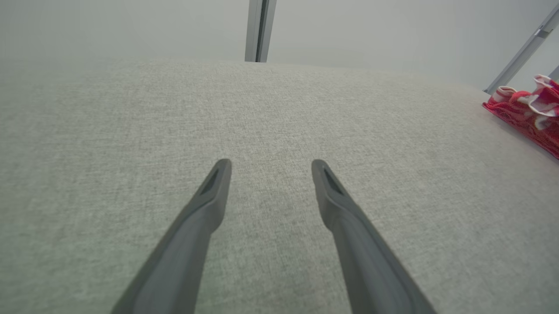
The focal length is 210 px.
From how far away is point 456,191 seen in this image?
15.5 cm

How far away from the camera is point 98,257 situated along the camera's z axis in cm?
8.8

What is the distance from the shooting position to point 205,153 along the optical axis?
140 millimetres

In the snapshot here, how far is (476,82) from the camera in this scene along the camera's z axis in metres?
0.87

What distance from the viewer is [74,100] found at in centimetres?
16.1

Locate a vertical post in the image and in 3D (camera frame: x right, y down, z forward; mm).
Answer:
(259, 30), at (-50, -307, 547)

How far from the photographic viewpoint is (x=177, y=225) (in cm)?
6.9

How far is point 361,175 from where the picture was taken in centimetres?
15.0

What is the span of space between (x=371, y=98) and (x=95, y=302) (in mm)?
271

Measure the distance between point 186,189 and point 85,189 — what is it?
51 millimetres

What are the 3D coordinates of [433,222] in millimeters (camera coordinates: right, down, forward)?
(97, 45, 132)

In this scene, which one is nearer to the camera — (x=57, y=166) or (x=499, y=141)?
(x=57, y=166)

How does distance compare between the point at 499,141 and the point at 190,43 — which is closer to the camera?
the point at 499,141

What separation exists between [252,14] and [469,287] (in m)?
0.59

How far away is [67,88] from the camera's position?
0.566ft

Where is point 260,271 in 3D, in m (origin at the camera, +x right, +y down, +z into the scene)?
(-0.008, 0.055, 0.096)

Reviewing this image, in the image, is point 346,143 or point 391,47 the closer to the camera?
point 346,143

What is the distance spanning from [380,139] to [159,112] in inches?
7.14
